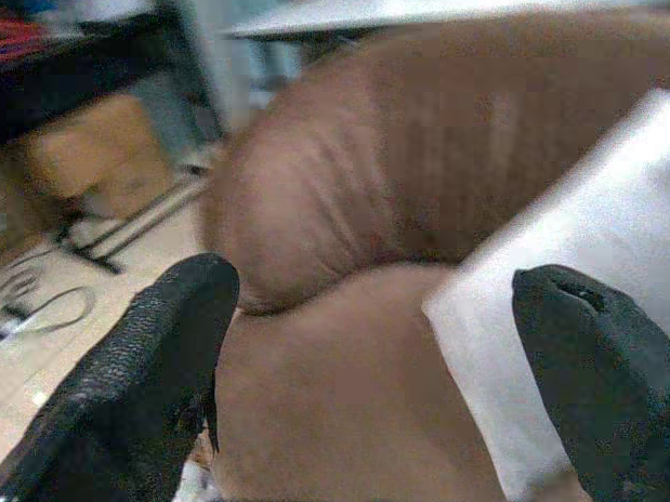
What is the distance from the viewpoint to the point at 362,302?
2.308ft

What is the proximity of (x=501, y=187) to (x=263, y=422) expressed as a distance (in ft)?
1.508

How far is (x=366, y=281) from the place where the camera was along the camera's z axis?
753 mm

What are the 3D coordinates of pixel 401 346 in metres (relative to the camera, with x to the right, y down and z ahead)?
(0.091, 0.131, 0.603)

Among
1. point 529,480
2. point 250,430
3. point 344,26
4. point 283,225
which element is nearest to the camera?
point 529,480

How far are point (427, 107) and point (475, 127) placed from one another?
78 millimetres

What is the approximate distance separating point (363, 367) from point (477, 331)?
17.6 cm

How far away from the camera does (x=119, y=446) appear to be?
0.200 feet

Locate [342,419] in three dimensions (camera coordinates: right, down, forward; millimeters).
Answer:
(9, 202, 527)

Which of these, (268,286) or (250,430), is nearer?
(250,430)

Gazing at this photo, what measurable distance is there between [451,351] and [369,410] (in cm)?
12.3

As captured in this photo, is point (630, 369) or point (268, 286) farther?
point (268, 286)

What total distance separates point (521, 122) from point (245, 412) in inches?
21.35

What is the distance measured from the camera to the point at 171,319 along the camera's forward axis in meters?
0.070

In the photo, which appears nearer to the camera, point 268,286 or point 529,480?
point 529,480

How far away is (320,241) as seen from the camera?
2.332ft

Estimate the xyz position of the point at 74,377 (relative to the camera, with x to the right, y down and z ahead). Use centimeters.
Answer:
(-3.6, 1.8, 6.1)

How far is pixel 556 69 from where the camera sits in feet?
1.903

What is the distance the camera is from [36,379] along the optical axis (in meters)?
1.225

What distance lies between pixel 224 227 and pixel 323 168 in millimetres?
175

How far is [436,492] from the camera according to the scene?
447 mm

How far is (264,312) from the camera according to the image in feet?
2.377

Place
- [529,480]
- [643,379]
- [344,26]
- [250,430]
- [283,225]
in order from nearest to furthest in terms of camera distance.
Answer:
[643,379], [529,480], [250,430], [283,225], [344,26]
